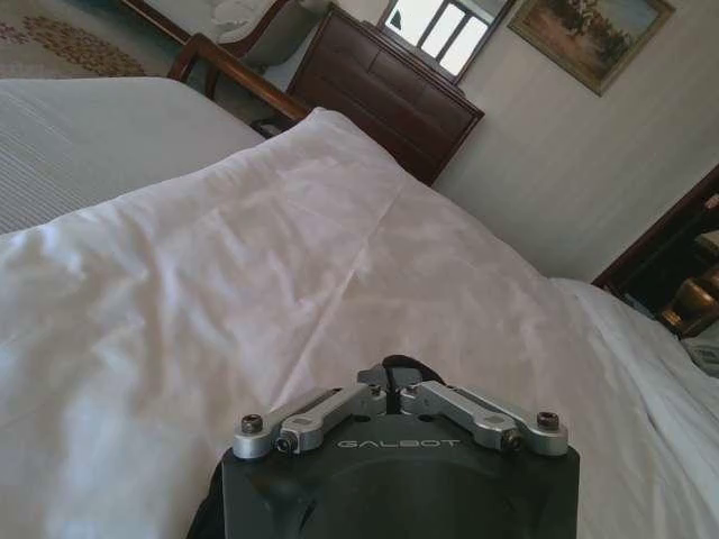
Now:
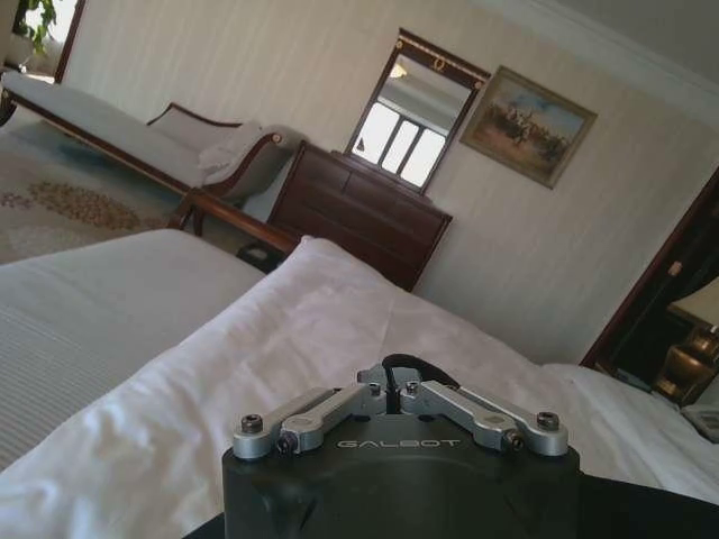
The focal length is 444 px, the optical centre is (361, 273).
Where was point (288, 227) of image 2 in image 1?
[306, 102]
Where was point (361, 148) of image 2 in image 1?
[397, 25]
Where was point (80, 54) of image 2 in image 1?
out of view
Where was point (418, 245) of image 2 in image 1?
[442, 140]
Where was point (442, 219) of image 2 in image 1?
[472, 115]
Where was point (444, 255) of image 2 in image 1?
[468, 156]
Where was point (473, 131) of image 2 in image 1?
[525, 16]
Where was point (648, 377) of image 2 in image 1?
[654, 307]
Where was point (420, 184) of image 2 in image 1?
[456, 73]
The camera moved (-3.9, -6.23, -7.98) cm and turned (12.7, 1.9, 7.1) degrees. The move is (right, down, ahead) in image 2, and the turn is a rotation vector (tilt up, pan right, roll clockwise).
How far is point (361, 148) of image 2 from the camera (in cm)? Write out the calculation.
In image 1: (397, 25)
Lens distortion: small
Without the rotation = (397, 25) rotated by (-12.7, -1.9, -7.1) degrees = (357, 140)
Parallax in y = 140 - 148 = -8 px, too small to triangulate
Depth ~ 330.4 cm
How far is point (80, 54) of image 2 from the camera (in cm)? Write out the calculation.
In image 1: out of view, so can't triangulate
Depth ~ 337.1 cm
